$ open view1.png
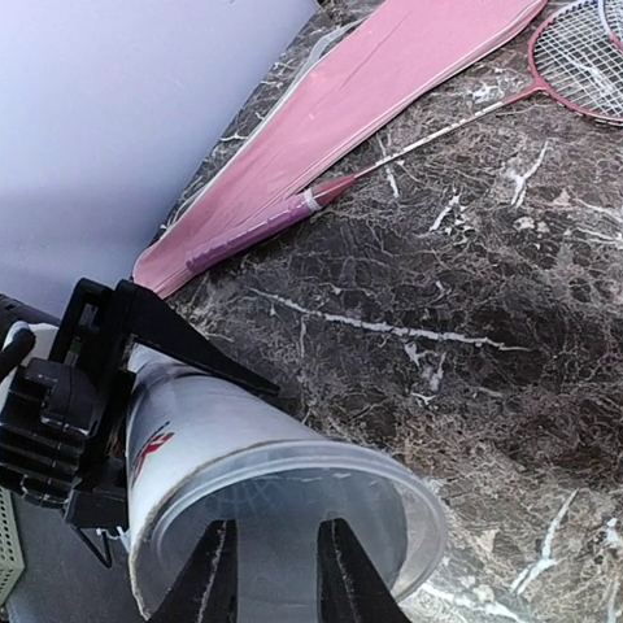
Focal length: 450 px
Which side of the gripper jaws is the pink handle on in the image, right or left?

Left.

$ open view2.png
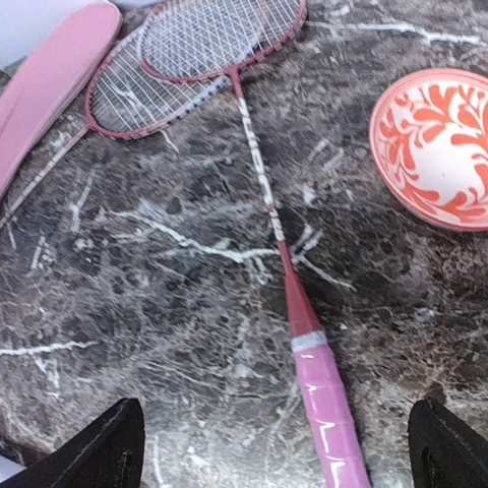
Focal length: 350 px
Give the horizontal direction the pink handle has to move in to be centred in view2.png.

Left.

